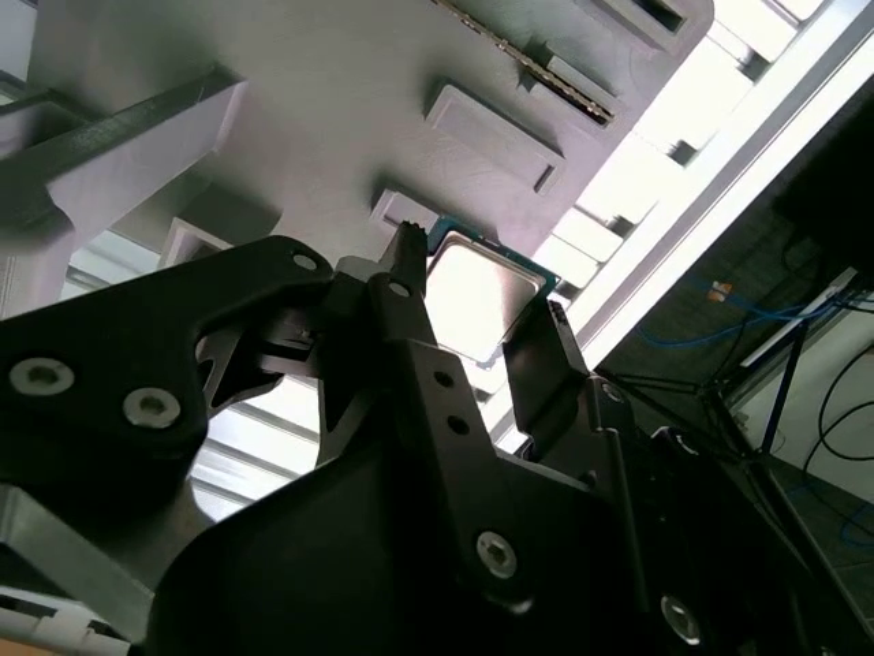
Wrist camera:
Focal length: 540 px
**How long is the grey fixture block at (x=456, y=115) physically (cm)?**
5.7 centimetres

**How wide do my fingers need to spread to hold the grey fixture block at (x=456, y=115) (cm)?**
1.6 centimetres

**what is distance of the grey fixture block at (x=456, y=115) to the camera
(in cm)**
20.8 centimetres

